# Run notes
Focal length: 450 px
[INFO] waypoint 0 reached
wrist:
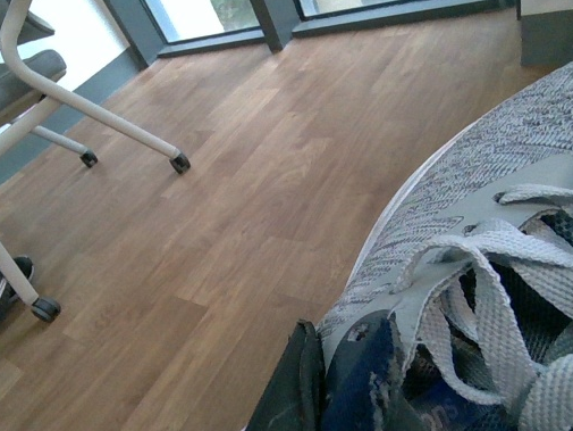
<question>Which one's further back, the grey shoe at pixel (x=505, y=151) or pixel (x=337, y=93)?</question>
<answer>pixel (x=337, y=93)</answer>
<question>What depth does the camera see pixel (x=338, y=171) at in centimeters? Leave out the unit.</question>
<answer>103.4</answer>
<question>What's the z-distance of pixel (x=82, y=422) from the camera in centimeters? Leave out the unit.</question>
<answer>77.4</answer>
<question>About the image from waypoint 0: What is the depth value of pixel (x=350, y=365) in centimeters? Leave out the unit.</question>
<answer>7.8</answer>
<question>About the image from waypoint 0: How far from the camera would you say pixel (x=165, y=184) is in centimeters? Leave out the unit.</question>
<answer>132.3</answer>
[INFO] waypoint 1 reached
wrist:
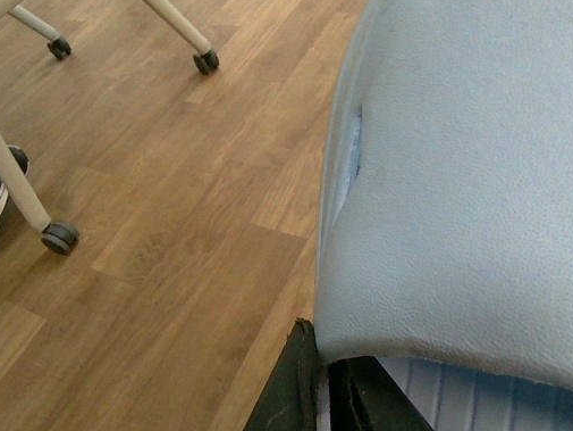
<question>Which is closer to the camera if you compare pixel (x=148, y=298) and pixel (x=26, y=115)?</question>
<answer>pixel (x=148, y=298)</answer>
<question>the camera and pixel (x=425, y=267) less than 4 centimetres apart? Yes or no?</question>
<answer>no</answer>
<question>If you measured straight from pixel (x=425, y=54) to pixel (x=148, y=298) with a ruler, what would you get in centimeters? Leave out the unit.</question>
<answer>63.4</answer>
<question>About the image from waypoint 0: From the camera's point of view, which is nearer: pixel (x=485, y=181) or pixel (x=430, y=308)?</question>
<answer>pixel (x=430, y=308)</answer>
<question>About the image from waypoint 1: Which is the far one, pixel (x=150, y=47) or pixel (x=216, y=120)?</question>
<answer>pixel (x=150, y=47)</answer>
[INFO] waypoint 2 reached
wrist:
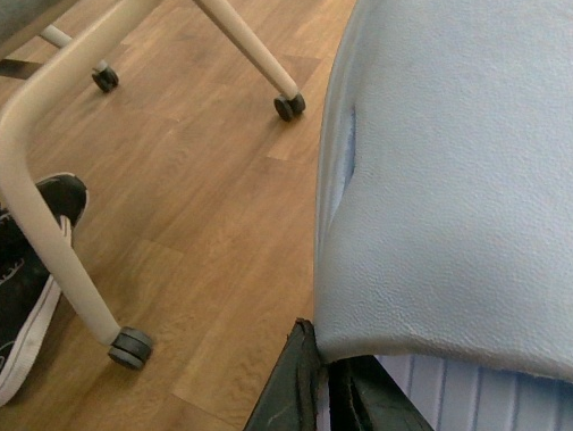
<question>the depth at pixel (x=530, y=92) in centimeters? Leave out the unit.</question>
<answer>7.8</answer>
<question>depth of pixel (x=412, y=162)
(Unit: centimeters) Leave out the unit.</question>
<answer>8.1</answer>
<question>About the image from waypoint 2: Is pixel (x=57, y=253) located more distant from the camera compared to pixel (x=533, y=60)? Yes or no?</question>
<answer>yes</answer>
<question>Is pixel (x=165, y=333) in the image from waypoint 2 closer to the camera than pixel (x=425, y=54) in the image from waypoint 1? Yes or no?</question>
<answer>no</answer>
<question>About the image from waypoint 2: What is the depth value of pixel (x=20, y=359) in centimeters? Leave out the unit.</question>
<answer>55.6</answer>
